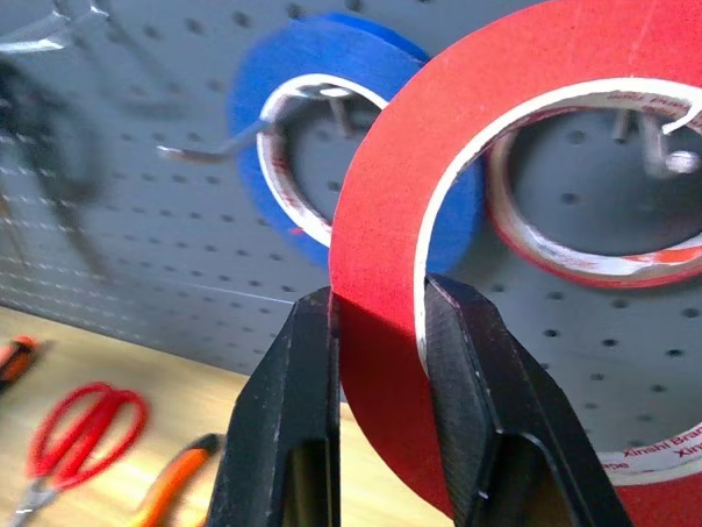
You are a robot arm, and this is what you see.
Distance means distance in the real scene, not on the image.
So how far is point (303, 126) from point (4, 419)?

About 39.9 centimetres.

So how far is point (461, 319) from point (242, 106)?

About 15.5 centimetres.

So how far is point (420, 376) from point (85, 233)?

About 32.8 centimetres.

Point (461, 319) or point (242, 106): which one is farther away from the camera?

Point (242, 106).

